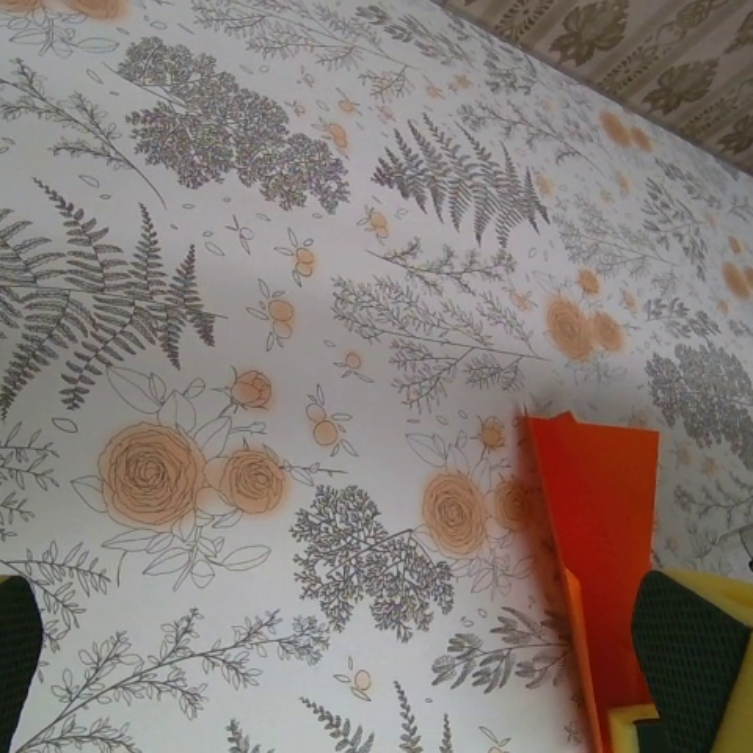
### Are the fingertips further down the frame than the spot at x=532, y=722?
no

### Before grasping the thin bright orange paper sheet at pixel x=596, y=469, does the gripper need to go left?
no

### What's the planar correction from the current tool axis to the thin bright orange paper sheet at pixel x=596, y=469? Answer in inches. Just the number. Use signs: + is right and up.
[5.8, -4.7]

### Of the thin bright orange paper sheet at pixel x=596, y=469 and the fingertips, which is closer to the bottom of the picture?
the fingertips

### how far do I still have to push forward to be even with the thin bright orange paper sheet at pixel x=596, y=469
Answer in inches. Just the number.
8.2

